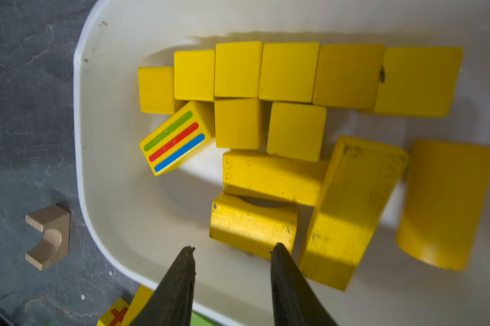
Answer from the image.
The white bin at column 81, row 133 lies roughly 4.9 in from the fingertips.
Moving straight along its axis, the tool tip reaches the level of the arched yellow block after 1.5 in.
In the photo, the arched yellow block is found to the right of the gripper.
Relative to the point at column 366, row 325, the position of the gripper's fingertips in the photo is higher.
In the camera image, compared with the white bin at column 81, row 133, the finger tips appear lower.
